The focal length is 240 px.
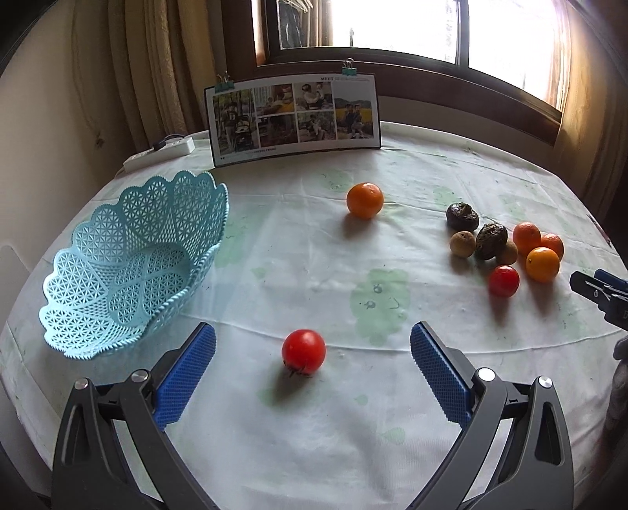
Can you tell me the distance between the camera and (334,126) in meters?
0.368

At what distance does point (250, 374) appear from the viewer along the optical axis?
5.52 inches

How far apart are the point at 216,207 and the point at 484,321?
0.250m

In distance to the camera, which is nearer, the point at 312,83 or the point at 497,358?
the point at 497,358

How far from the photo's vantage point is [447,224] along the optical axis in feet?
0.786

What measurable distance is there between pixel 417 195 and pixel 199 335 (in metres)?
0.283

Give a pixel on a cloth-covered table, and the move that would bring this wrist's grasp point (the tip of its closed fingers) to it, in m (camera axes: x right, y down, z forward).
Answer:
[314, 243], offset (0.003, -0.047, 0.093)

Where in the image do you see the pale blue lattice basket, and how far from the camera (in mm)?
(130,267), 206 mm

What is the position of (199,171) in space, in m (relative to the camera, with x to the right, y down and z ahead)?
(-0.192, -0.148, 0.366)

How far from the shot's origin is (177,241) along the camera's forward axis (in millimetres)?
230

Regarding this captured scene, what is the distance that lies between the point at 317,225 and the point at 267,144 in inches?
8.37

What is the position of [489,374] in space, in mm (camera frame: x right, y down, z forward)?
(62, 41, 60)

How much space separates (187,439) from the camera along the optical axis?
0.105 metres

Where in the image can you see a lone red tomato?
(303, 351)

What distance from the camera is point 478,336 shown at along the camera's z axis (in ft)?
0.481

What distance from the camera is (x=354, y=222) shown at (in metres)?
0.243

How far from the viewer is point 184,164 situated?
395 millimetres

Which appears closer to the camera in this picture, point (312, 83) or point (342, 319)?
point (342, 319)

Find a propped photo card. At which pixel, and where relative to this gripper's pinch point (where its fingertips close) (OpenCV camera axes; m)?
(294,118), offset (-0.027, -0.264, 0.221)

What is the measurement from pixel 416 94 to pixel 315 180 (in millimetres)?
613

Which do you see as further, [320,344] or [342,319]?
[342,319]
